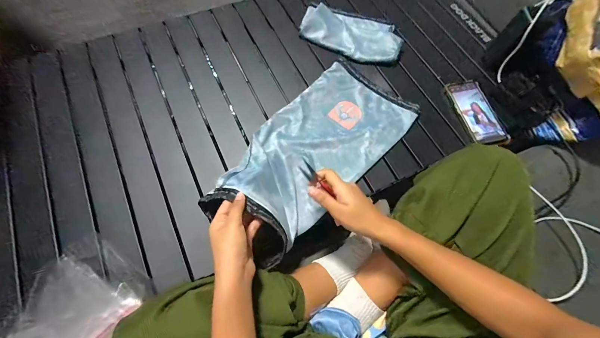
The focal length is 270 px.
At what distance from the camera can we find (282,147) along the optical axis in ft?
1.667

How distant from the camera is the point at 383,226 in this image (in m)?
0.375

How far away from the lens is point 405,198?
0.442 metres

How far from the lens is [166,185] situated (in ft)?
1.604

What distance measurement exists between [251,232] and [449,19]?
2.521ft

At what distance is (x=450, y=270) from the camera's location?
1.106 ft

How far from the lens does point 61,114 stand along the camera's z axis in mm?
523

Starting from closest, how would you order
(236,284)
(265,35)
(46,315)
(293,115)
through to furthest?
(236,284)
(46,315)
(293,115)
(265,35)

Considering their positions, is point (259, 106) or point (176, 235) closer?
point (176, 235)

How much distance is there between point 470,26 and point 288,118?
568 mm

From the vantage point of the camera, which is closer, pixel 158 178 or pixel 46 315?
pixel 46 315

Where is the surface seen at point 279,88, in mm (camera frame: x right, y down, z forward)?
(-46, -179, 589)

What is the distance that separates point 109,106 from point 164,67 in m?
0.142

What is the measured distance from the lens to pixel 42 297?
0.377m

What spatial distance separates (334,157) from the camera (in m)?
0.529

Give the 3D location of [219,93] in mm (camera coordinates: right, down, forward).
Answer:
(-175, -164, 576)

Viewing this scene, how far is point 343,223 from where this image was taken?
37.9 cm

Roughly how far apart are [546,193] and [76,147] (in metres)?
1.026

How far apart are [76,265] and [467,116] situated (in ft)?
2.514

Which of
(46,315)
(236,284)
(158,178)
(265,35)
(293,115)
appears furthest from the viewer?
(265,35)

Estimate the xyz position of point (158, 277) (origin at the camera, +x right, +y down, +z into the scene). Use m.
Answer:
(-0.225, 0.173, 0.424)

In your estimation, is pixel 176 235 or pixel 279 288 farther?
pixel 176 235

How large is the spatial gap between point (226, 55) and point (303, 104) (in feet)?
0.739
